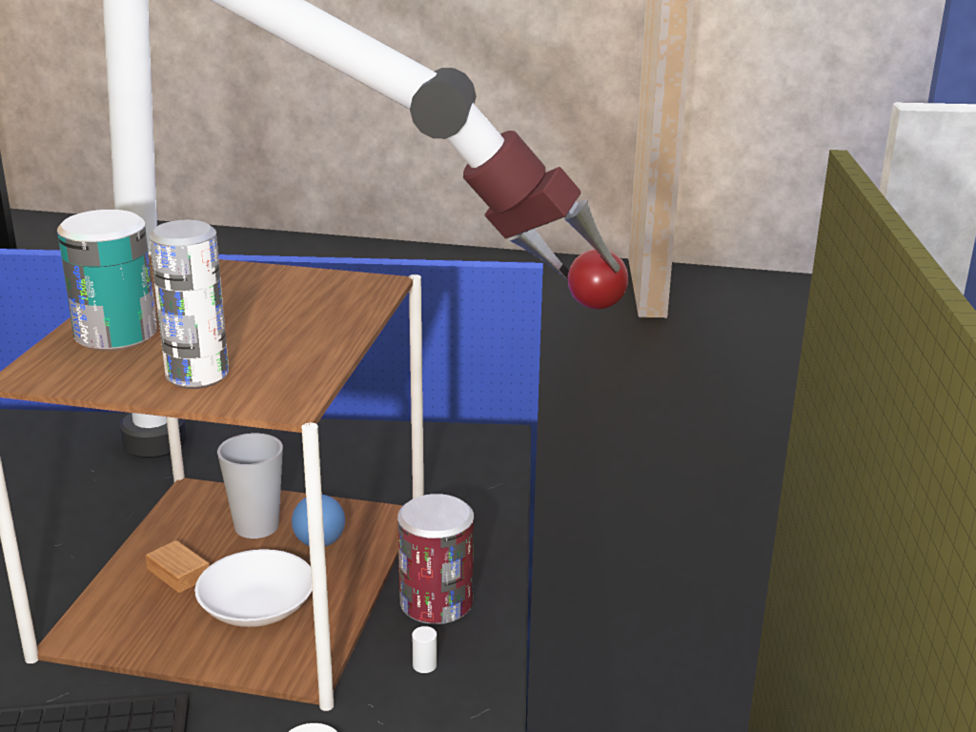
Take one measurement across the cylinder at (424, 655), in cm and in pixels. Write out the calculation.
Actual size ≈ 4.3 cm
Opposite edges: (424, 626), (424, 672)
Apparent size = 672 - 626 = 46 px
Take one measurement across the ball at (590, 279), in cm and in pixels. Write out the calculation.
Actual size ≈ 6.4 cm
Opposite edges: (568, 279), (627, 279)
Apparent size = 627 - 568 = 59 px
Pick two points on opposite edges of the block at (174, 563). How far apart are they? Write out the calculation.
Actual size ≈ 4.1 cm
Opposite edges: (163, 581), (186, 548)
Apparent size = sqrt((186 - 163)^2 + (581 - 548)^2) = 40 px
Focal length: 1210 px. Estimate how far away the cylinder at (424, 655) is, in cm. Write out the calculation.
Depth = focal length * actual size / apparent size = 1210 * 4.3 / 46 = 113.1 cm
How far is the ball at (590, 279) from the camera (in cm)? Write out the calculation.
Depth = focal length * actual size / apparent size = 1210 * 6.4 / 59 = 131.3 cm
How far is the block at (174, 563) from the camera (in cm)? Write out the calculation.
Depth = focal length * actual size / apparent size = 1210 * 4.1 / 40 = 124.0 cm
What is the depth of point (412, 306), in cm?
125.4
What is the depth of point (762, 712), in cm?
168.0
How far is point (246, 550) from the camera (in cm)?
129.1
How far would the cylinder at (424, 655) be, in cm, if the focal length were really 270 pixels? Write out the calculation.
Depth = focal length * actual size / apparent size = 270 * 4.3 / 46 = 25.2 cm
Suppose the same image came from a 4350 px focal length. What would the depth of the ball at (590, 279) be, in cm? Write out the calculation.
Depth = focal length * actual size / apparent size = 4350 * 6.4 / 59 = 471.9 cm
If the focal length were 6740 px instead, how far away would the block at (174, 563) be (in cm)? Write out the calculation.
Depth = focal length * actual size / apparent size = 6740 * 4.1 / 40 = 690.8 cm
